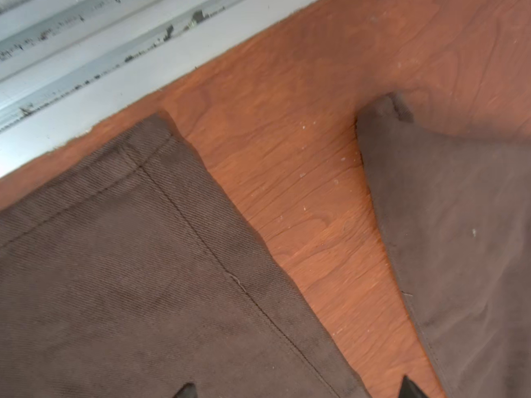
How much space is there between your fingertips and the cloth located at column 481, row 207, in millimetres?
Answer:
247 mm
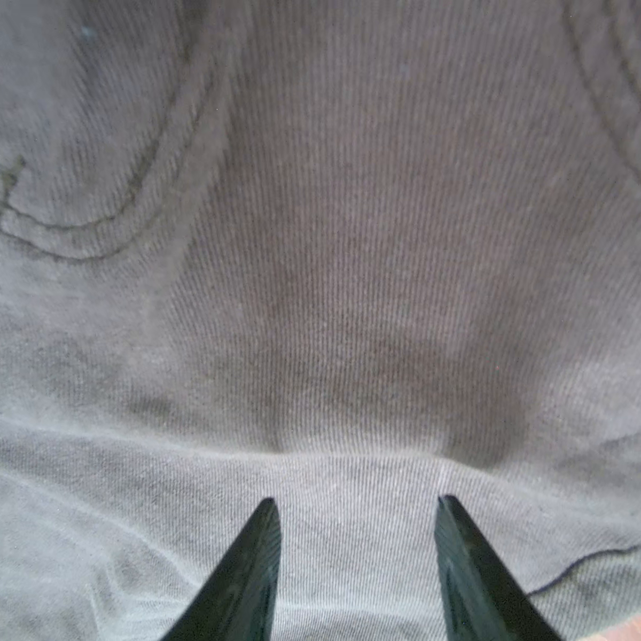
How much space is there between your fingertips and the ribbed fabric located at column 356, row 259, in millimetres?
Answer:
63 mm
